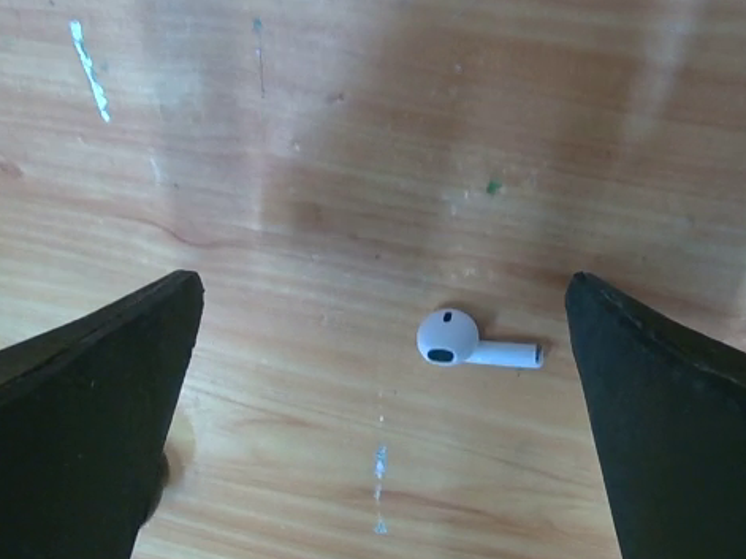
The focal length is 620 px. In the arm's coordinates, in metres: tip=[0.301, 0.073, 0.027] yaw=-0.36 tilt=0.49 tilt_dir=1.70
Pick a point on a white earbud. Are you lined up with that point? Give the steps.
White earbud: at (447, 334)
Spot straight below the gripper: (397, 261)
Gap right in the image ~ 0.016 m
Gap up in the image ~ -0.013 m
Image right, in the arm's axes = (cos(yaw), sin(yaw)) = (cos(-0.36), sin(-0.36)) = (0.936, -0.352)
Image up, in the arm's axes = (-sin(yaw), cos(yaw)) = (0.352, 0.936)
Move = gap right * image right + gap up * image up = 0.016 * (0.936, -0.352) + (-0.013) * (0.352, 0.936) = (0.010, -0.018) m
Target = tip + move = (0.301, 0.073) + (0.010, -0.018) = (0.311, 0.055) m
Distance to move = sqrt(0.010**2 + (-0.018)**2) = 0.021 m
Lined up (within 0.02 m)? 0.021 >= 0.02, so no
